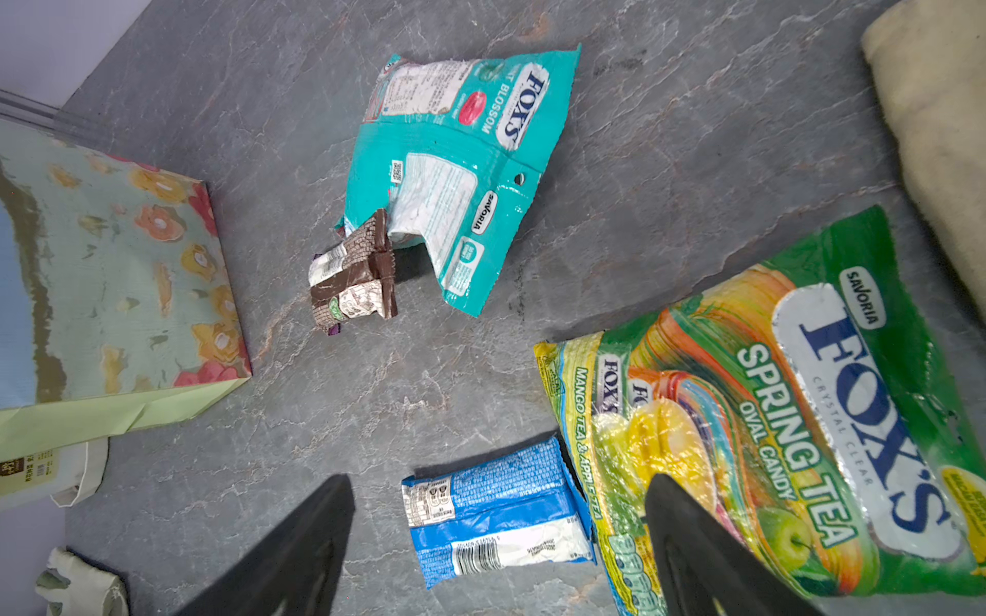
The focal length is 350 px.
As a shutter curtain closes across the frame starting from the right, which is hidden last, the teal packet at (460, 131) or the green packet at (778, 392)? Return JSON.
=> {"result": "the teal packet"}
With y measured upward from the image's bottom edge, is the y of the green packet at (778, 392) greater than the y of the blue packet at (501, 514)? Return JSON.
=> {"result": "yes"}
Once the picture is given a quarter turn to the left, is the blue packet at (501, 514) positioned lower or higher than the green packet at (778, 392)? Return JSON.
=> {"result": "lower"}
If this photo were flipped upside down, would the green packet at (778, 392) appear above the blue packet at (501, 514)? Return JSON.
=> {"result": "no"}
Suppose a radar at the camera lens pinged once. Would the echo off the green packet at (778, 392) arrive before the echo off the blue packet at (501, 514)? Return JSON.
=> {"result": "yes"}
